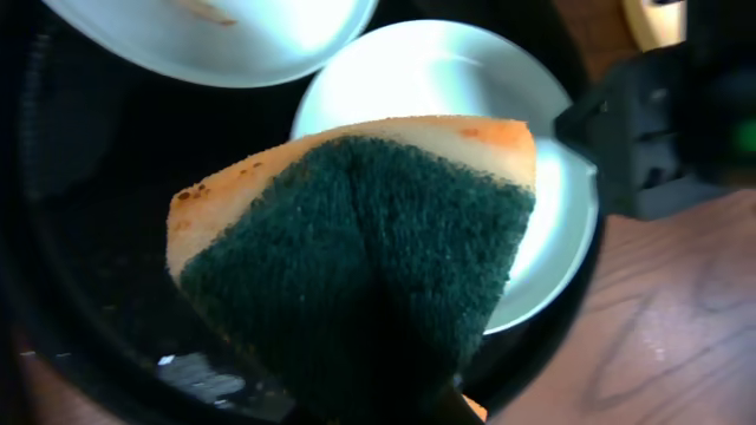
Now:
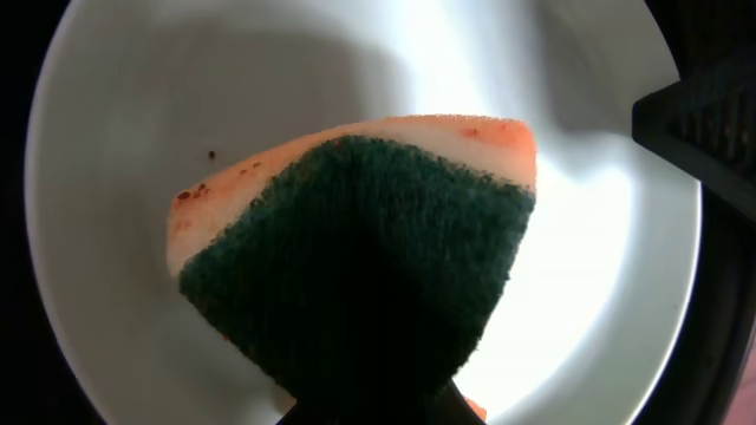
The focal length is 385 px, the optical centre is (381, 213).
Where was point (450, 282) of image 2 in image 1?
on the gripper
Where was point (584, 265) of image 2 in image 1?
hidden
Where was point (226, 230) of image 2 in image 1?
on the gripper
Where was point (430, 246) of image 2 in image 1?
on the gripper
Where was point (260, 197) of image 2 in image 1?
on the gripper
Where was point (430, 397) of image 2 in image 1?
on the gripper
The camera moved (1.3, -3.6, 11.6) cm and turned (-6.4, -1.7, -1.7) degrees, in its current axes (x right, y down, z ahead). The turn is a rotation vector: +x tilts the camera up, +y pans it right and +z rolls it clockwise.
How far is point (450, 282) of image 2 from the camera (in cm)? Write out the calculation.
Match in image 1: it moves with the camera, so can't triangulate
Estimated depth ≈ 6.1 cm
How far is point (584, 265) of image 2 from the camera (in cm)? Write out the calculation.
Match in image 1: hidden, so can't triangulate
Estimated depth ≈ 14.4 cm
